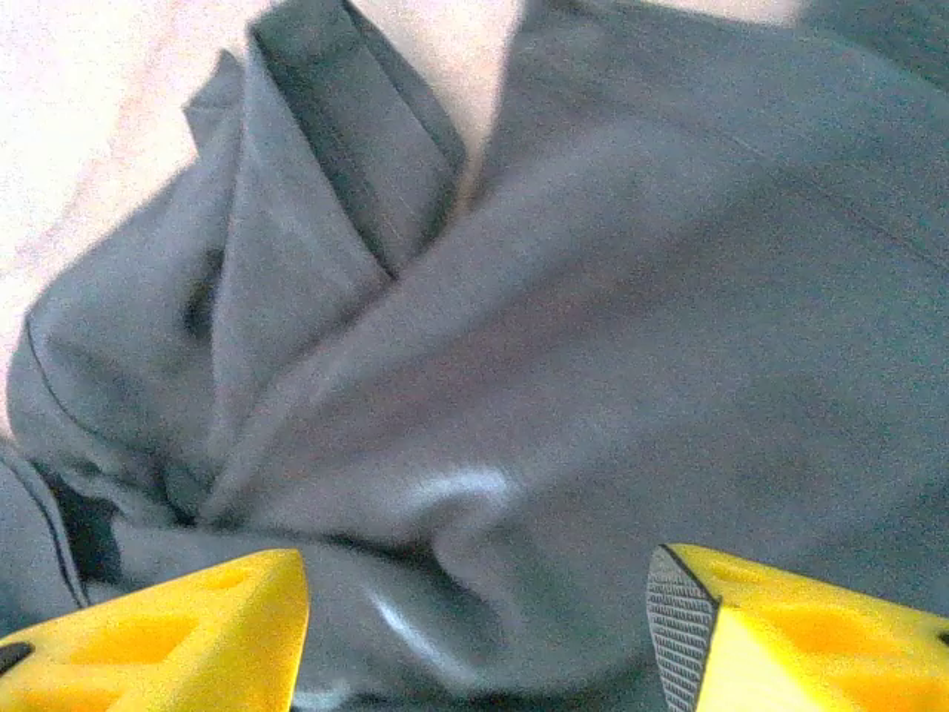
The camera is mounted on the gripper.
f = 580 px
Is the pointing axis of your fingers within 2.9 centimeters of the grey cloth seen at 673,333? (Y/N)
N
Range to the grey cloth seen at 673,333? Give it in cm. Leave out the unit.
13.9
